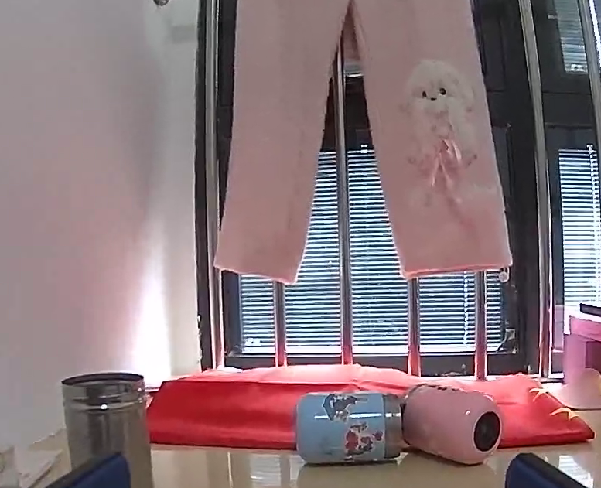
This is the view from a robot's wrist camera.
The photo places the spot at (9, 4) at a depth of 667 mm.
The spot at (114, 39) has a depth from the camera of 981 mm.
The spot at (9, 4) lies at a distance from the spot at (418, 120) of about 683 mm.
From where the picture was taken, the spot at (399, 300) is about 1101 mm away.
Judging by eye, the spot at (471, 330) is 1114 mm from the camera.
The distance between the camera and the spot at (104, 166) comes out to 953 mm.
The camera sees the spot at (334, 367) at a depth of 997 mm.
